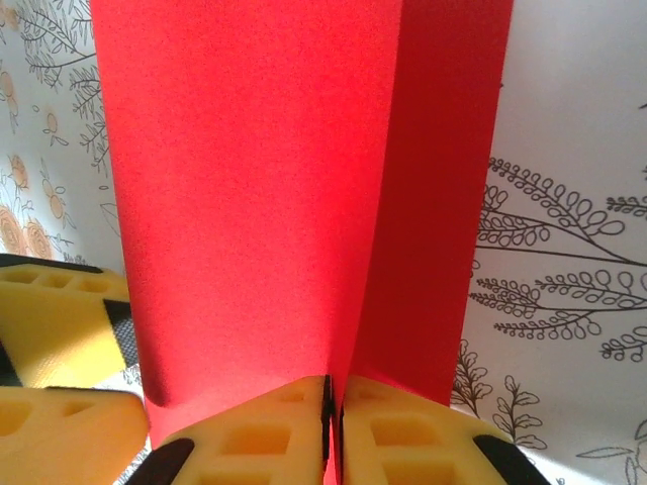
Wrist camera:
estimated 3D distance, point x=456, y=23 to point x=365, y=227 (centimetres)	4
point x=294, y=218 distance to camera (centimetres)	9
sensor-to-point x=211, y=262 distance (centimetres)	10
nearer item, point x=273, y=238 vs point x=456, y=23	point x=456, y=23
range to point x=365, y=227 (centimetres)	9
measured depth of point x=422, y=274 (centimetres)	9
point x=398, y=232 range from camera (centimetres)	8
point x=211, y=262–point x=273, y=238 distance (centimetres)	2
